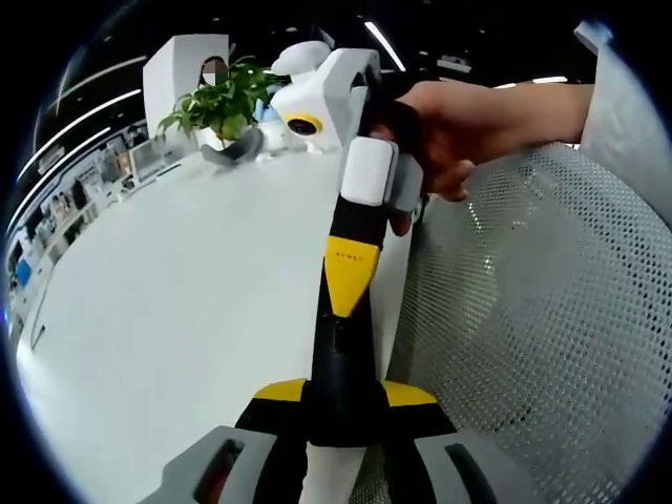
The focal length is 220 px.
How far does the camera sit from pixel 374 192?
0.102m

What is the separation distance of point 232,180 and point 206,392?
0.422 meters

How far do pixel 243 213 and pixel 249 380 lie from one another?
23.7cm

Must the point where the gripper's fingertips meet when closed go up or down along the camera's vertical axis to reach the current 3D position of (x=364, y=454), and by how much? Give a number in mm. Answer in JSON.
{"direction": "down", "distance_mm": 52}

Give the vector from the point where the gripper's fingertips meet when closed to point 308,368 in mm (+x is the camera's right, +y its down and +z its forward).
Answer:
(-24, 14, 11)

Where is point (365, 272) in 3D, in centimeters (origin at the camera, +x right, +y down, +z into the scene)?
(0.9, 0.1, 11.1)

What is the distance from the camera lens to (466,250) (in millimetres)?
170

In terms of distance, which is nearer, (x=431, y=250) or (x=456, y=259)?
(x=456, y=259)

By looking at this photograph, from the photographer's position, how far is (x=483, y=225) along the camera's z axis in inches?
6.29

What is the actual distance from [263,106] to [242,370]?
619mm

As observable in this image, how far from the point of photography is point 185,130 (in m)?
0.412

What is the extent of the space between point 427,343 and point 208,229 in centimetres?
29.5

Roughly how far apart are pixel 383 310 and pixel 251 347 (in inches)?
4.07

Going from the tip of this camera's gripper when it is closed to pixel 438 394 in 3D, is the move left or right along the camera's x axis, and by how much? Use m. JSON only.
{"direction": "right", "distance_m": 0.061}

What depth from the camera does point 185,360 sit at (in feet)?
0.421

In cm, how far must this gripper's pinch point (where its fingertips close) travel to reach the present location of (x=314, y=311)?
5.4

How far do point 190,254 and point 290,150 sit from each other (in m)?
0.444

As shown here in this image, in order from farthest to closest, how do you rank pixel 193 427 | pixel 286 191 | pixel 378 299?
pixel 286 191, pixel 378 299, pixel 193 427

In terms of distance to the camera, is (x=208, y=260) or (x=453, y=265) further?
(x=208, y=260)

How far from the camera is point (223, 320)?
159 mm

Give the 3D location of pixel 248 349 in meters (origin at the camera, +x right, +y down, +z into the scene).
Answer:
(-0.072, 0.057, 0.142)

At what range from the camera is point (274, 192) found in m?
0.328

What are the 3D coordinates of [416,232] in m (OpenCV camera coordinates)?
(0.079, -0.044, 0.246)

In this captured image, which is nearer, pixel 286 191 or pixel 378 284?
pixel 378 284

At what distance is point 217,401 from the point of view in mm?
111

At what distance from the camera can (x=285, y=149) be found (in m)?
0.538

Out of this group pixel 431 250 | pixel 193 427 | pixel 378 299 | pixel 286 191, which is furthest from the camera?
pixel 286 191
